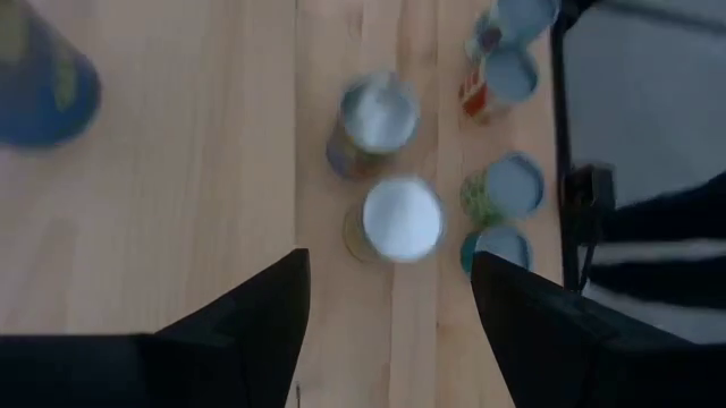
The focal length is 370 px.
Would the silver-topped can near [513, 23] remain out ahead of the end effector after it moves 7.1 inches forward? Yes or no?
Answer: yes
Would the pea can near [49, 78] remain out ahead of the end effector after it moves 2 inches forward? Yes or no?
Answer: yes
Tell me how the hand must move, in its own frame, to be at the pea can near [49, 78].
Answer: Measured from the fingertips in the end effector's frame, the pea can near [49, 78] lies 15.7 centimeters to the left, 5.4 centimeters up and 8.1 centimeters forward.
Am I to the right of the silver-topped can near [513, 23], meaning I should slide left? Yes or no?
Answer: no
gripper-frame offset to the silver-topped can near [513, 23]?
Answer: The gripper should go 13.4 centimeters to the right, 10.3 centimeters up and 30.3 centimeters forward.
